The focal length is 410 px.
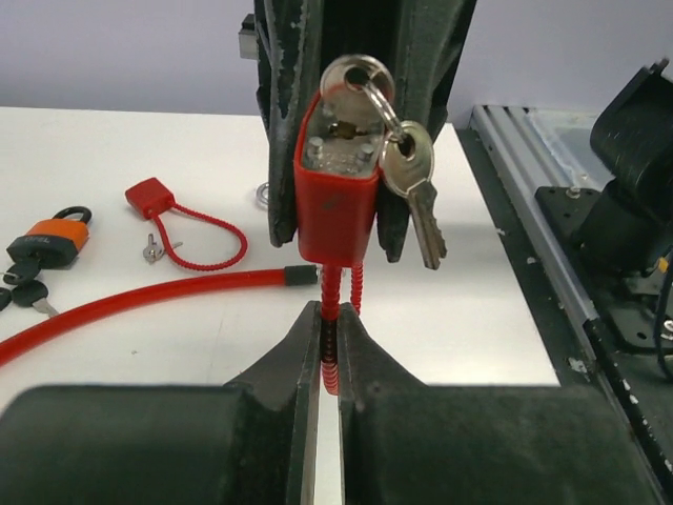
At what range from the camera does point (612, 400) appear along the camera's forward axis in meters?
0.29

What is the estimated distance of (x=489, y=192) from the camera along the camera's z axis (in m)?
0.46

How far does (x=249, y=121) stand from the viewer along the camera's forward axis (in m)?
0.54

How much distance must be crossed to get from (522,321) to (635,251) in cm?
10.8

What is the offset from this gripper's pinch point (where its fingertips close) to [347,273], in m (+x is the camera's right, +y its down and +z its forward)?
(0.011, -0.006, 0.194)

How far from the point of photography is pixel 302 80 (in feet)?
0.28

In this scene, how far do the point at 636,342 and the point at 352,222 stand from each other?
0.994 feet

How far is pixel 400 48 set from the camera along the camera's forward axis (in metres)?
0.09

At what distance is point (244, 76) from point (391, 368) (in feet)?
1.85

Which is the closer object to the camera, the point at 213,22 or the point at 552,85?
the point at 213,22

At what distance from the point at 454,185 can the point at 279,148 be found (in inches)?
15.24

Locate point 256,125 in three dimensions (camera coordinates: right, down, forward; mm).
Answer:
(-107, -171, 527)

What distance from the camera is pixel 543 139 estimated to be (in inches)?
20.68

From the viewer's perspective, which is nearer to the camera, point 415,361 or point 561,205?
point 415,361

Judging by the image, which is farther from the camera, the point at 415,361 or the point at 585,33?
the point at 585,33

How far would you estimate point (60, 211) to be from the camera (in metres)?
0.37

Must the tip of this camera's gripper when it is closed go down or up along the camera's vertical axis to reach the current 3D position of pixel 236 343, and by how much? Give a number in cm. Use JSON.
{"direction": "down", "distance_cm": 4.2}

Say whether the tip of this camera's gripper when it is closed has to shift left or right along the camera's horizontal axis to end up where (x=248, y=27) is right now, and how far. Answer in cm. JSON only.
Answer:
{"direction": "left", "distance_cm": 2.8}

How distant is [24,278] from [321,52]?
32.3 centimetres

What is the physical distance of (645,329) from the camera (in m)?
0.30

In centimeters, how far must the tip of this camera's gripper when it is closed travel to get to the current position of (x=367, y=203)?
7.2

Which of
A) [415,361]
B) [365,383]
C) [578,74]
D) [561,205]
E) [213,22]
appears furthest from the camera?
[578,74]

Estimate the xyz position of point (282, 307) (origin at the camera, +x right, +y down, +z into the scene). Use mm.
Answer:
(-44, 38, 315)

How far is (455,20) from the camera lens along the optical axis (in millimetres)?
90

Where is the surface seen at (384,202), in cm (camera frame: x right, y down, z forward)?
(1.0, -1.2, 8.9)

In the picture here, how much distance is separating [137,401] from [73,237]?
1.207 ft

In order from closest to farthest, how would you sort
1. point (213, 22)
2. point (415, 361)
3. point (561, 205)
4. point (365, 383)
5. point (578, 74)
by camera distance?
1. point (365, 383)
2. point (415, 361)
3. point (561, 205)
4. point (213, 22)
5. point (578, 74)
